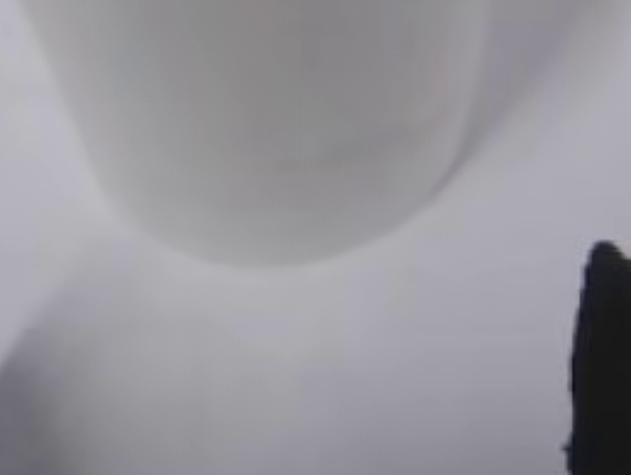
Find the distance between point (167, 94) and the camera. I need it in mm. approximately 128 mm
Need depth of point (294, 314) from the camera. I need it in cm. approximately 15 cm
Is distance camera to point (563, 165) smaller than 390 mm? yep
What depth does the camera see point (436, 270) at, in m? approximately 0.15 m
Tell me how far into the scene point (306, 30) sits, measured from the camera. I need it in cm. approximately 12 cm
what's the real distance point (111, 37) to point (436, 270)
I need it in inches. approximately 2 in
